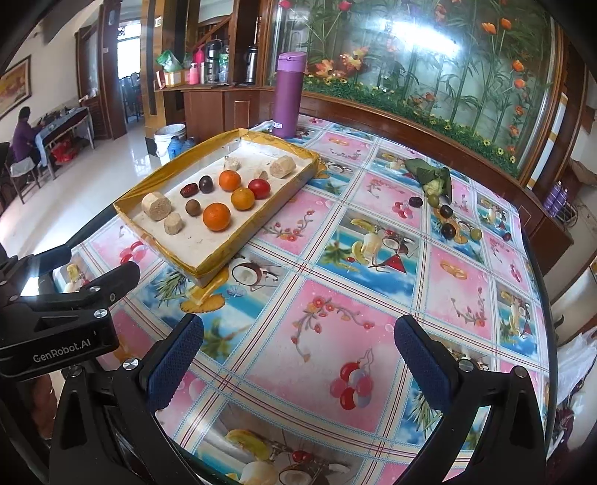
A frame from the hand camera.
What is the depth value of the red tomato @ (258, 188)?
Answer: 31.7 centimetres
is the tall purple flask @ (286, 95) more distant from the lens than point (202, 304)
Return a boolean.
Answer: true
Along the camera's viewing axis, how much farther is point (383, 165) than point (372, 200)?
Answer: 11.3 centimetres
I want to know how far point (275, 274) is from the camera.
Answer: 24.8 centimetres
Is point (277, 233) nearer the camera than point (268, 302) is? Return a boolean.
Answer: false
